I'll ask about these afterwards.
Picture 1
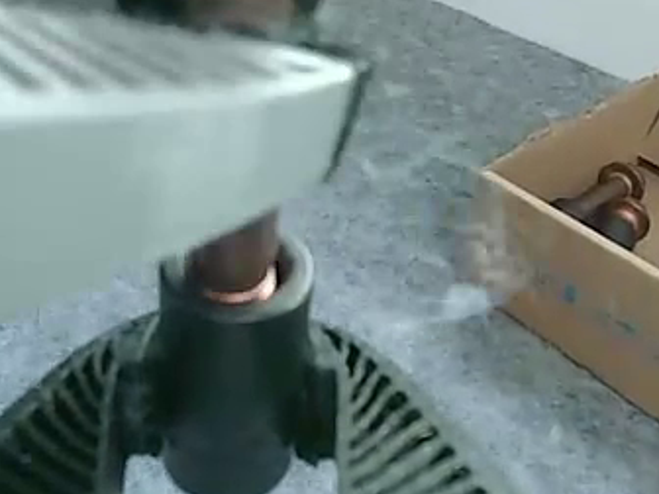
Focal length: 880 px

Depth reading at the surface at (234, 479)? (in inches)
4.7 inches
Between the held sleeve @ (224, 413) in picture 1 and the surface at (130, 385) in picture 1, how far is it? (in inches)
0.5 inches
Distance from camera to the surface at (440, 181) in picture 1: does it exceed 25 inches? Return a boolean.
false
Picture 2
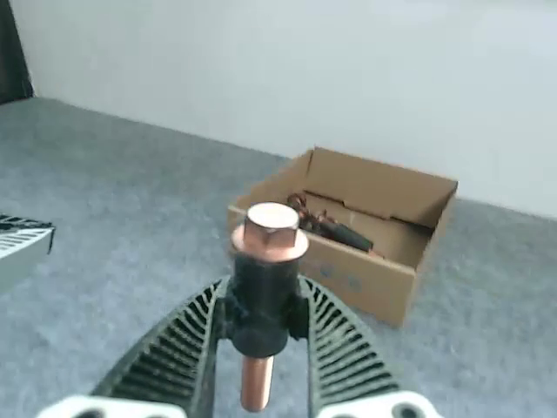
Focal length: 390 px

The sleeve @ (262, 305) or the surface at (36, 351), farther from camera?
the surface at (36, 351)
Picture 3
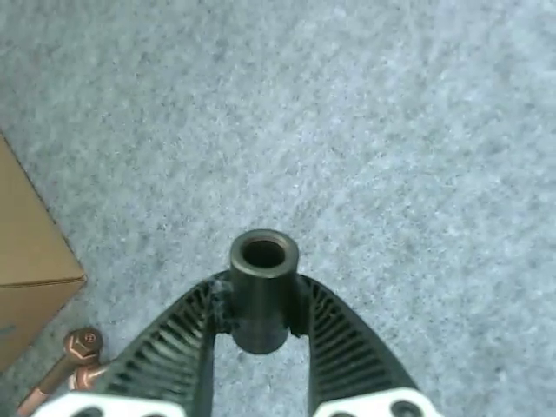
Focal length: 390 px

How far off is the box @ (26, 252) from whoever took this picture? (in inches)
8.1 inches
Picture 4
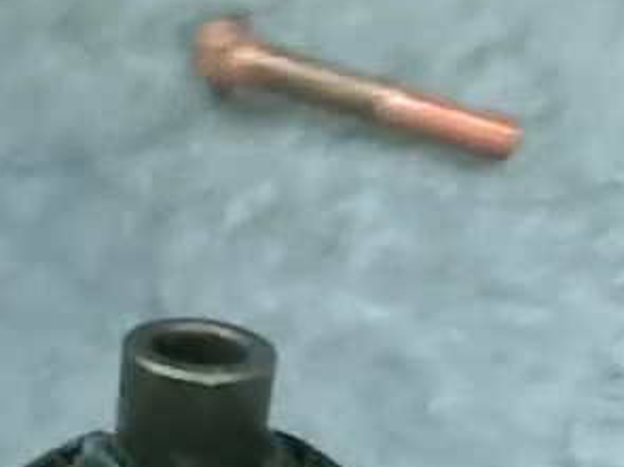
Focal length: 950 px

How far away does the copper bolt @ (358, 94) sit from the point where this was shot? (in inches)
8.6 inches
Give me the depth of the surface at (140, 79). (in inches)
9.1 inches
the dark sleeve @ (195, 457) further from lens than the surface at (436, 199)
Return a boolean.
false
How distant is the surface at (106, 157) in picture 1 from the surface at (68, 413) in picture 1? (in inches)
1.7 inches
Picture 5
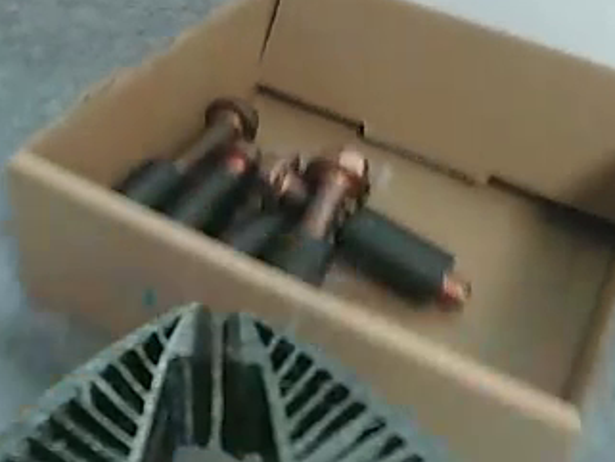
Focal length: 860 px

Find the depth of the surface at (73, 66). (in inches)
13.6 inches
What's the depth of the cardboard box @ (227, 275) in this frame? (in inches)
8.1 inches
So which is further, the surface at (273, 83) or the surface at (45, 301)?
the surface at (273, 83)
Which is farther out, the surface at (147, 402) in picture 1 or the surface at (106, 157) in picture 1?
the surface at (147, 402) in picture 1
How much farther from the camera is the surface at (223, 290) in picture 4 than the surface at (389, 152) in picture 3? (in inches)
2.1 inches
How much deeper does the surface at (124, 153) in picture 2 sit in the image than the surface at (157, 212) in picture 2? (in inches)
4.4 inches
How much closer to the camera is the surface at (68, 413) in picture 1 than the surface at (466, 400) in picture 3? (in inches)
2.1 inches
